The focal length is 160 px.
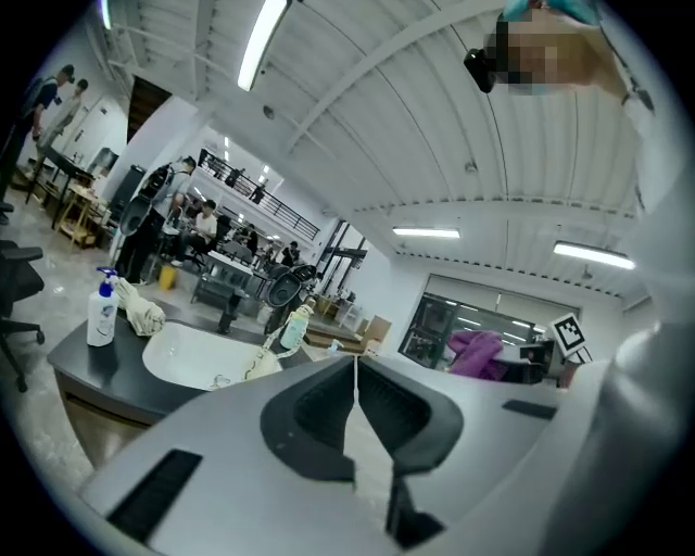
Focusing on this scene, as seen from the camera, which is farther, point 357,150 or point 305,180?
point 305,180

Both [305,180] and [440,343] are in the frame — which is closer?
[305,180]

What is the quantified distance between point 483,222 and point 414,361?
338.7 centimetres

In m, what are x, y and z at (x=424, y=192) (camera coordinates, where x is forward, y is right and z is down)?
(2.142, 1.048, -1.242)

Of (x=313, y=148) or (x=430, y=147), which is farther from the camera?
(x=313, y=148)

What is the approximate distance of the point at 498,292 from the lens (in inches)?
117.67

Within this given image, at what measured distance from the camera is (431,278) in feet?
13.63

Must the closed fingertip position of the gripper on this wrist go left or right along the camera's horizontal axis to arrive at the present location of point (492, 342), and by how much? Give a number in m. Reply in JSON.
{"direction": "right", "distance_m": 0.219}

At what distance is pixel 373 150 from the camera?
1.83 m

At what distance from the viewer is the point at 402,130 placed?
1.37 metres

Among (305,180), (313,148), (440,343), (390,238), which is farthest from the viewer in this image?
(390,238)

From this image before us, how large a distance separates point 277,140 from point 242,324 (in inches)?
122.38

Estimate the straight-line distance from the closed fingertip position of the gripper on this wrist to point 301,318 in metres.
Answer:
0.69

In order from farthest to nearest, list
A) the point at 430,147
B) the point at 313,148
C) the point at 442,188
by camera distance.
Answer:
the point at 313,148
the point at 442,188
the point at 430,147

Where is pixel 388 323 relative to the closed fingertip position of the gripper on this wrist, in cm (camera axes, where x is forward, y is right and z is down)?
(404.7, 91.9, 118.7)

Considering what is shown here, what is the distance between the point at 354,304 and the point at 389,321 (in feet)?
3.96

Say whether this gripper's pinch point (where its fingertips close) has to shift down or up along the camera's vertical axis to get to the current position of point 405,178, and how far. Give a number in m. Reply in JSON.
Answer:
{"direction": "up", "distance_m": 1.457}

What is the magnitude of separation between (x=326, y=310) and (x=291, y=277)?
316.5 centimetres

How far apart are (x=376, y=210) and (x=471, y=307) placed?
10.301 feet

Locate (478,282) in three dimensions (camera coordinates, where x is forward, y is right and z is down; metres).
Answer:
(3.250, 2.922, 0.153)

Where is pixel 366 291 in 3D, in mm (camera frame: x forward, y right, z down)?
(5034, 416, 476)

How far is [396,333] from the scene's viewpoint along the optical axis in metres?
3.99

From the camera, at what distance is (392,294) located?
4.50 meters

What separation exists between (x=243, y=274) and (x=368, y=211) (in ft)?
8.88

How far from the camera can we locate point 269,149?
86.26 inches

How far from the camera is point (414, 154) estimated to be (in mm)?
1614

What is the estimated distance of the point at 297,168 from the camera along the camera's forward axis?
2597mm
